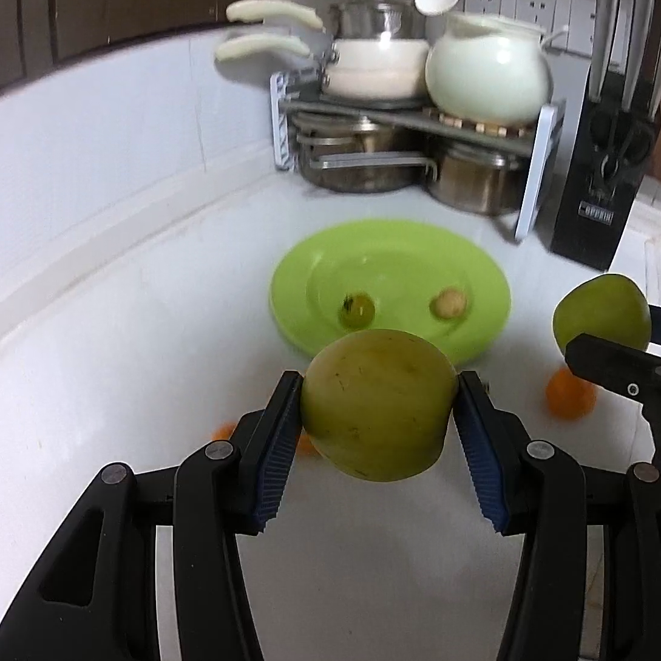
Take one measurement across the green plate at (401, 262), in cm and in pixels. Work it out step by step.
Physical size ≈ 21.8 cm
Edge pixels: (271, 282), (510, 296)
Size in the image = √((510 - 271)² + (296 - 282)²) = 239 px
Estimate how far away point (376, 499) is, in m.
0.202
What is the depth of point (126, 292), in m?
0.340
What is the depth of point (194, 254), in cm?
39.9
